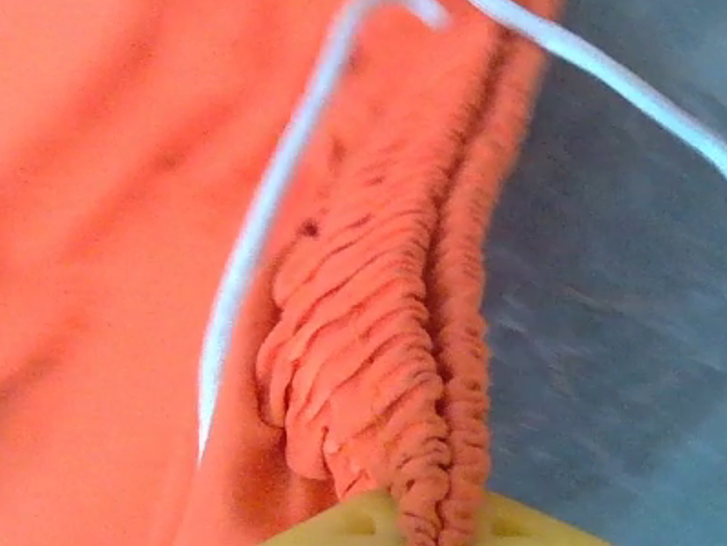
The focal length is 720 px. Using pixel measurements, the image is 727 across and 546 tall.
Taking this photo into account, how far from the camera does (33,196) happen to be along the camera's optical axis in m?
0.319

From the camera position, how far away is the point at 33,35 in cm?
30.5

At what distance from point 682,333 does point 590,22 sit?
0.086m

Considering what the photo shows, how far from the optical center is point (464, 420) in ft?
0.289

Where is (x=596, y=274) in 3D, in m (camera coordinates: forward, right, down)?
(0.191, 0.064, 0.001)

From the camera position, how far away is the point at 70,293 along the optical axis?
324 mm

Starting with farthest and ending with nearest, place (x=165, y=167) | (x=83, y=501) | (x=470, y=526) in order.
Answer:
(x=83, y=501), (x=165, y=167), (x=470, y=526)

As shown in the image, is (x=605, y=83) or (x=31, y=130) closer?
(x=605, y=83)

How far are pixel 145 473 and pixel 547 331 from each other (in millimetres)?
193

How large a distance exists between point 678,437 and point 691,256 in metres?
0.049

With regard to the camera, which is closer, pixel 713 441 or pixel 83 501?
pixel 713 441

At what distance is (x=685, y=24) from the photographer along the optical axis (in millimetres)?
168

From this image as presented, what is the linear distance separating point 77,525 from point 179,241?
0.514 ft

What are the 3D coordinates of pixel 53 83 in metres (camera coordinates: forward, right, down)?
(0.296, -0.122, -0.076)

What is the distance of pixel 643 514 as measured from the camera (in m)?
0.192

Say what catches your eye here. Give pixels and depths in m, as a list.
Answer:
- white drawstring (620, 84): 0.179 m

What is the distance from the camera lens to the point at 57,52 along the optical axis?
29.4 centimetres

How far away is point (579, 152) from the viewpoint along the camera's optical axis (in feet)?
0.622
